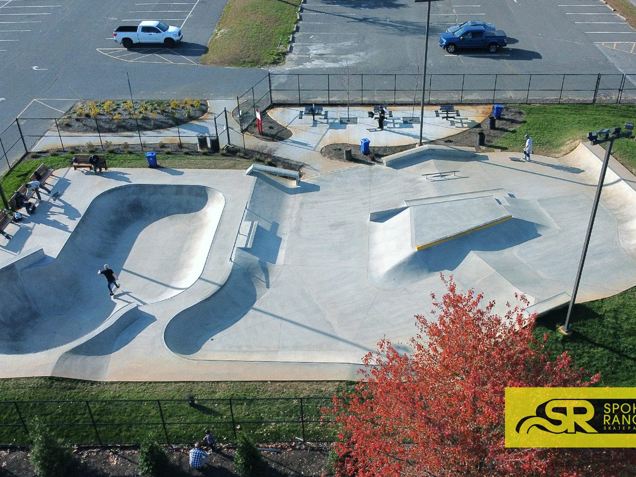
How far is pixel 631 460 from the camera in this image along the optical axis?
509 inches

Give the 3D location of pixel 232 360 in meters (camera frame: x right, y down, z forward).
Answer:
(-3.12, 4.44, 21.57)

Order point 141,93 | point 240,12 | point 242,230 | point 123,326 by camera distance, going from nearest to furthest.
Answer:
1. point 123,326
2. point 242,230
3. point 141,93
4. point 240,12

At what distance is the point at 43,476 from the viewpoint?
17.2 m

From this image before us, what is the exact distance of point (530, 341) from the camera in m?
14.9

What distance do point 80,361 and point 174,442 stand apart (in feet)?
16.5

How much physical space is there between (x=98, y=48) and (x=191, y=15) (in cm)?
976

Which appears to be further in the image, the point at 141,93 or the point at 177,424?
the point at 141,93

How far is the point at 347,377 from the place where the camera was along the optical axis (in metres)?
20.3

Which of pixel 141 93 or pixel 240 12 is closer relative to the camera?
pixel 141 93

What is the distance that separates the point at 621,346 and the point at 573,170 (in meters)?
13.5

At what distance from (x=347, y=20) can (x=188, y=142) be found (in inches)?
913

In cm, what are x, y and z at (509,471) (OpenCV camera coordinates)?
(403, 491, 1260)

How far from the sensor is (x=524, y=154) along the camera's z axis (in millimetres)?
33192

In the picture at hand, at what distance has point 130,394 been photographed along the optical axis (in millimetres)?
19962

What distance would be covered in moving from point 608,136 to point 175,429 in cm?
1593

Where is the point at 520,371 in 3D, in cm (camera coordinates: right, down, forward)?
(475, 313, 1405)

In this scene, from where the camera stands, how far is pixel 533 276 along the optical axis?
24203 millimetres

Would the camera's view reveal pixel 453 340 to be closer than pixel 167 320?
Yes

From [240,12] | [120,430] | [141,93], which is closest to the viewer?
[120,430]

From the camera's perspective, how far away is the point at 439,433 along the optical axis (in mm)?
13282

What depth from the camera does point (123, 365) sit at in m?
21.1

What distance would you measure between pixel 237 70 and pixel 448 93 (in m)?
15.2
